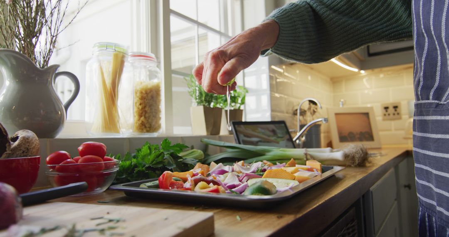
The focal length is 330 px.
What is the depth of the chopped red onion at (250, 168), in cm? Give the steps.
Edges: (233, 168), (261, 167)
True span ~ 7.4 cm
Span in pixels = sqrt((261 - 233)**2 + (168 - 167)**2) = 28 px
Depth = focal length * true span / span in pixels = 330 * 7.4 / 28 = 87.2 cm
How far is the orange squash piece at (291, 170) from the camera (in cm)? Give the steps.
Edges: (281, 168), (298, 168)
True span ~ 4.0 cm
Span in pixels = 298 - 281 = 17 px
Depth = focal length * true span / span in pixels = 330 * 4.0 / 17 = 77.6 cm
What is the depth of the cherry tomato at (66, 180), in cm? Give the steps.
Edges: (54, 181), (79, 178)
True span ~ 5.4 cm
Span in pixels = sqrt((79 - 54)**2 + (181 - 178)**2) = 25 px
Depth = focal length * true span / span in pixels = 330 * 5.4 / 25 = 71.3 cm
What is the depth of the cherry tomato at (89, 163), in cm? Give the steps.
Edges: (78, 166), (104, 163)
True span ~ 5.7 cm
Span in pixels = sqrt((104 - 78)**2 + (166 - 163)**2) = 26 px
Depth = focal length * true span / span in pixels = 330 * 5.7 / 26 = 72.3 cm
